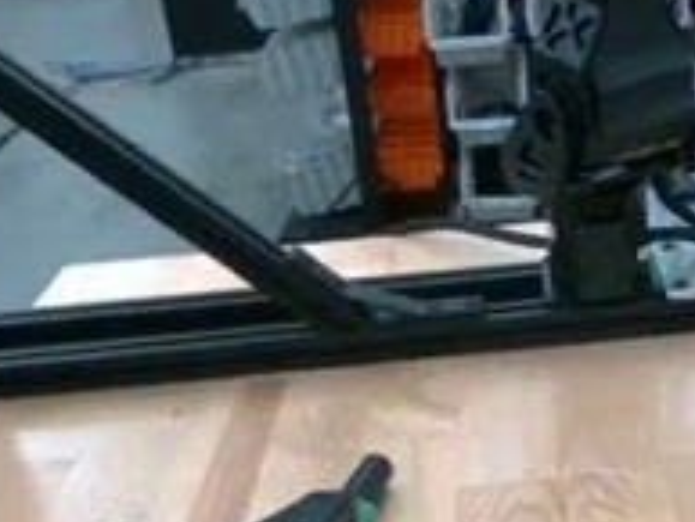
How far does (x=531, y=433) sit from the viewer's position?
54.4 cm

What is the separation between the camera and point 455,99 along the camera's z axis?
97.21 inches

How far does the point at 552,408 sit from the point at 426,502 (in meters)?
0.092

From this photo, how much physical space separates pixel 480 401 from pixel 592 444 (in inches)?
2.81

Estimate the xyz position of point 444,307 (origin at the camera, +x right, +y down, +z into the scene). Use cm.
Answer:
(5.5, 2.6, 64.1)

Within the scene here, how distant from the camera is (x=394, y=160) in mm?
2679

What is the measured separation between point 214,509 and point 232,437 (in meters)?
0.062

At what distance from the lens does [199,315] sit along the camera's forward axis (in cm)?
68.5

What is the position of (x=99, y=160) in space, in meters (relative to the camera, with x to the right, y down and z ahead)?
(-0.118, -0.048, 0.612)

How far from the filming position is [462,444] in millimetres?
545

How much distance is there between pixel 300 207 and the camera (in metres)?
2.900

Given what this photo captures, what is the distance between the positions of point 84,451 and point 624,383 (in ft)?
0.881

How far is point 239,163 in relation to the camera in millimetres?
3460

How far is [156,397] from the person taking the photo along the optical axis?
63.9cm

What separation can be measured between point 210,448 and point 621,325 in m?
0.221

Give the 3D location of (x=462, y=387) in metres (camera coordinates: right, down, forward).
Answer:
(0.061, 0.065, 0.596)

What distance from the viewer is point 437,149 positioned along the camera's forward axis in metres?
2.639
